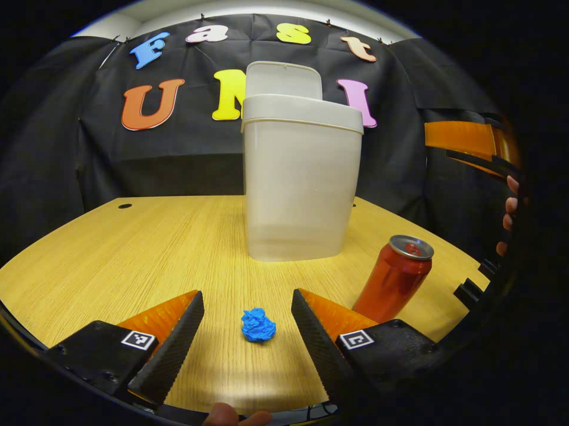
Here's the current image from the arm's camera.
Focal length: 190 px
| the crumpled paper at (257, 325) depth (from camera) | 14.3 cm |
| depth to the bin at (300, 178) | 25.7 cm |
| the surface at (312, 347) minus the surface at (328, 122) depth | -14.0 cm |
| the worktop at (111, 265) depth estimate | 20.0 cm |
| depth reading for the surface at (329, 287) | 24.5 cm |
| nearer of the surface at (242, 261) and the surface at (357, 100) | the surface at (242, 261) |
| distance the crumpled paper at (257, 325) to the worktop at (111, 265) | 26.3 cm |
